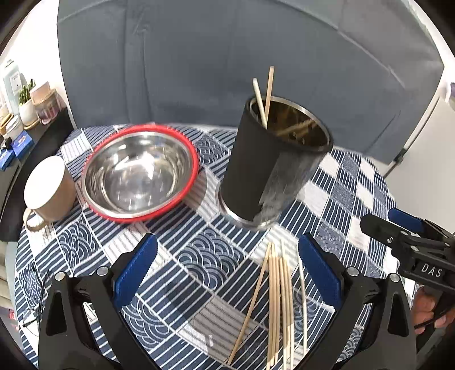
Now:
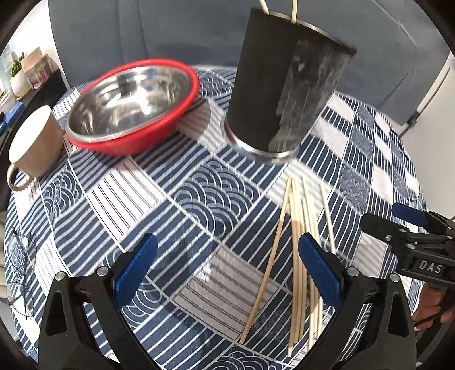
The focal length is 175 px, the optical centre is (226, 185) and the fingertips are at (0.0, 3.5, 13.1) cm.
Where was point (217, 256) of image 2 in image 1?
[211, 303]
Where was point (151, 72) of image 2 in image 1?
[156, 139]
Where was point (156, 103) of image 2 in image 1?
[161, 171]
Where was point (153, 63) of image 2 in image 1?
[158, 130]
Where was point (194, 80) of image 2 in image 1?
[194, 158]
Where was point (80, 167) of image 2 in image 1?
[95, 222]
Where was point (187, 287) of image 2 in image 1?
[189, 324]
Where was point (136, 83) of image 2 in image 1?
[142, 147]
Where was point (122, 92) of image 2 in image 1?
[130, 155]
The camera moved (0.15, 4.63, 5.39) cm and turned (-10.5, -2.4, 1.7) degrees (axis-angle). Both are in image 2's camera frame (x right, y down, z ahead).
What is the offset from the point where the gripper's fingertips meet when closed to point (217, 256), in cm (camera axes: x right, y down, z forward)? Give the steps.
In image 1: (211, 303)
Lens distortion: too large to triangulate
Depth ≈ 15.7 cm
Right of the camera ≈ -0.9 cm
Down from the camera ≈ 6.8 cm
From the fingertips = (right, down, depth) - fingertips = (-0.9, 6.8, 15.7) - (0.0, 3.5, 13.1) = (-0.9, 3.3, 2.6) cm
Is that point where the fingertips would close? no
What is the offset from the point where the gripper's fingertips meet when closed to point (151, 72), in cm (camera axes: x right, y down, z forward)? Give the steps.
In image 1: (156, 139)
Lens distortion: too large to triangulate
Depth ≈ 20.4 cm
Right of the camera ≈ -11.3 cm
Down from the camera ≈ -17.0 cm
From the fingertips = (right, down, depth) - fingertips = (-11.3, -17.0, 20.4) - (0.0, 3.5, 13.1) = (-11.3, -20.5, 7.3) cm
Is that point where the fingertips would close? no
